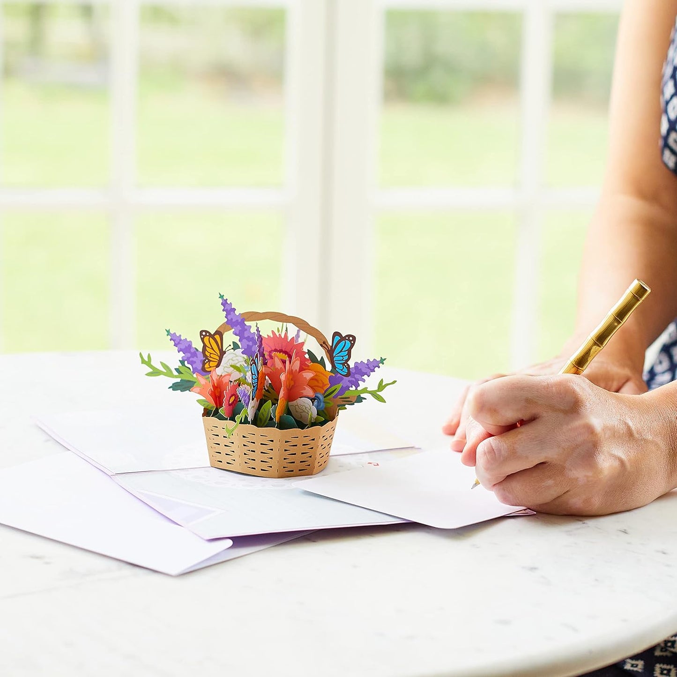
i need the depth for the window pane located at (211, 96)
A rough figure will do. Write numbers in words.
Ninety-one inches
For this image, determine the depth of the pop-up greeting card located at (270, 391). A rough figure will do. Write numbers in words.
Thirty-three inches
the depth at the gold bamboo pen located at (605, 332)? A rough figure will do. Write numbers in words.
Thirty-two inches
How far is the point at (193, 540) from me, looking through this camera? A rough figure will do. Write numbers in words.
Twenty-nine inches
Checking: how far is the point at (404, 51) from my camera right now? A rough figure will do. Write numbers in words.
Eighty-three inches
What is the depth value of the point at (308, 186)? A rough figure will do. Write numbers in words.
Seventy-three inches
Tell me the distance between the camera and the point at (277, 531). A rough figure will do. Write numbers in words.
Twenty-nine inches
